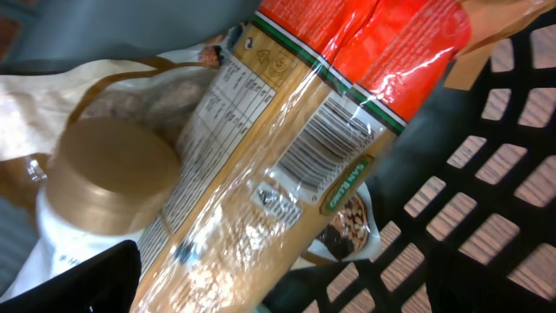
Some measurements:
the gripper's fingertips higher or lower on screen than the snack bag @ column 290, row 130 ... lower
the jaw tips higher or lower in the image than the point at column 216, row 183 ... lower
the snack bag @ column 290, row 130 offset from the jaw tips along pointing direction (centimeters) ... 2.9
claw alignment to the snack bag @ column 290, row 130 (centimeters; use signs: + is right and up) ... 0.5, 3.5
